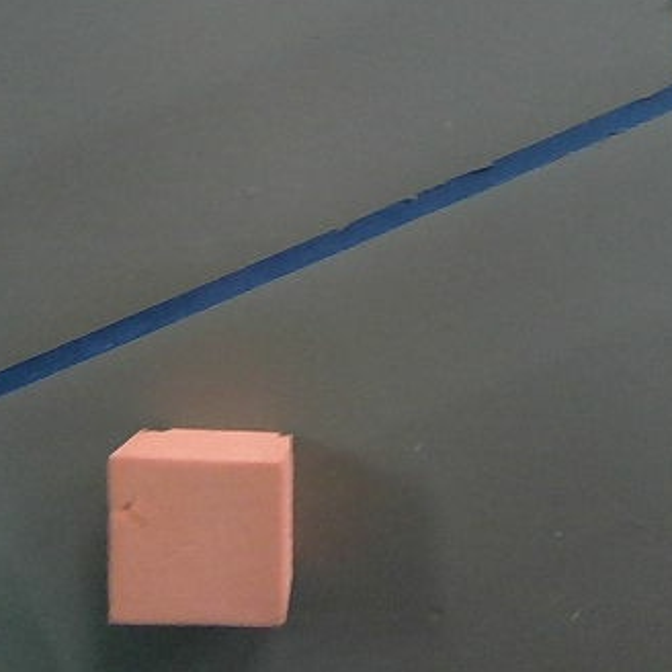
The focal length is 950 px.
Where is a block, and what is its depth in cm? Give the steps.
Position in the image: (201, 500)
Edges: (200, 431), (200, 623)
Size in pixels = 623 - 431 = 192 px
Actual size ≈ 7.2 cm
Distance from the camera = focal length × actual size / size in pixels = 950 × 7.2 / 192 = 35.6 cm
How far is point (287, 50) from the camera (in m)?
0.396
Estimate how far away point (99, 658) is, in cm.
39.8
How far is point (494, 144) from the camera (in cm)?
39.4
